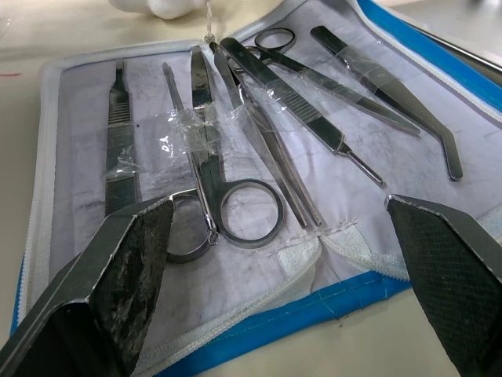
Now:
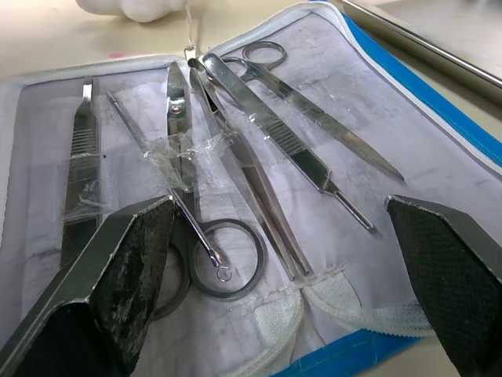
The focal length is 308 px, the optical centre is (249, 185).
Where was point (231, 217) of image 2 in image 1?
[254, 177]
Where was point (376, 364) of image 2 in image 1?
[385, 296]
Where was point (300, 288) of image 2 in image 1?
[318, 236]
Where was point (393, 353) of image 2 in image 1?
[400, 288]
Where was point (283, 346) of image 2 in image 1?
[303, 280]
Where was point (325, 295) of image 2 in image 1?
[339, 243]
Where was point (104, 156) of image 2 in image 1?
[138, 125]
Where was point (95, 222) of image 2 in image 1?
[133, 180]
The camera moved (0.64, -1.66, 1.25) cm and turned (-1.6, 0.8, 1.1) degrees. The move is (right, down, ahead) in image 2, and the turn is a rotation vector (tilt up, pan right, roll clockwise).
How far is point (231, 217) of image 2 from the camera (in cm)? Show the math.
Match in image 1: (254, 177)
Lens distortion: small
Without the rotation = (254, 177) rotated by (1.6, -0.8, -1.1) degrees = (249, 168)
Shift in y = 168 - 217 = -49 px
Pixels from centre = 168 - 185 = -17 px
Depth = (focal length * move down - pixels from centre * move ahead) / shift = (308 * (-1.66) - (-17) * 1.25) / (-49) = (-511.28 - (-21.25)) / (-49) = -490.03 / (-49) = 10.0 cm
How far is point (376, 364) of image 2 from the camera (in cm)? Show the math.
Match in image 1: (385, 296)
Lens distortion: small
Without the rotation = (385, 296) rotated by (1.6, -0.8, -1.1) degrees = (381, 283)
Shift in y = 283 - 364 = -81 px
Pixels from centre = 283 - 185 = 98 px
Depth = (focal length * move down - pixels from centre * move ahead) / shift = (308 * (-1.66) - 98 * 1.25) / (-81) = (-511.28 - 122.5) / (-81) = -633.78 / (-81) = 7.8 cm
